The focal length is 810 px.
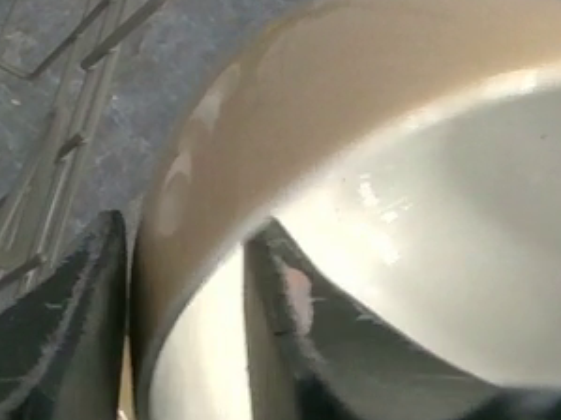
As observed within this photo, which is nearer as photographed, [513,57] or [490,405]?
[490,405]

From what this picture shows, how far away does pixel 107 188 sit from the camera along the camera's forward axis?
548mm

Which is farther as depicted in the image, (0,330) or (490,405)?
(0,330)

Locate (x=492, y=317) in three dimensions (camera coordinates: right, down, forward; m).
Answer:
(0.047, 0.024, 0.193)

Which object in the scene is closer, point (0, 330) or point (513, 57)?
point (0, 330)

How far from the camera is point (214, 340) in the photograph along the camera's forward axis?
163mm

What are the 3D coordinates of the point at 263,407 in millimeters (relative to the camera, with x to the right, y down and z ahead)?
(-3, 25, 107)

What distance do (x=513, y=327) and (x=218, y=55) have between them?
0.511 meters

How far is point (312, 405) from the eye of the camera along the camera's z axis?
6.9 centimetres

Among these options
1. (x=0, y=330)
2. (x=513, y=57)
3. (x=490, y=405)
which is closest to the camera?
(x=490, y=405)

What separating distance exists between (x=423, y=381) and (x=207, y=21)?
62.6cm

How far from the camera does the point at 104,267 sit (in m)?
0.112

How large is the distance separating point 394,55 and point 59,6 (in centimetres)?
50.2

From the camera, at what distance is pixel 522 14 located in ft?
0.414

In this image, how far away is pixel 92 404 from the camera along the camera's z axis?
0.097 meters

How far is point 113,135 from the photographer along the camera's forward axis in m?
0.567

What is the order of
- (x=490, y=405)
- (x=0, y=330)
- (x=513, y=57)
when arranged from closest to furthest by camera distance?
(x=490, y=405) < (x=0, y=330) < (x=513, y=57)

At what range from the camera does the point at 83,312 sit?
0.313ft

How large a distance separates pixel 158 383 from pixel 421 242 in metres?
0.077

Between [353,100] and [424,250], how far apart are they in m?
0.082

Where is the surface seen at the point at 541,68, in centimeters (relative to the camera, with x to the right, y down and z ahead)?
(3.5, -2.0, 11.3)

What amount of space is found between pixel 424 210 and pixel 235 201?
0.080 m

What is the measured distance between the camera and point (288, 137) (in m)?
0.123
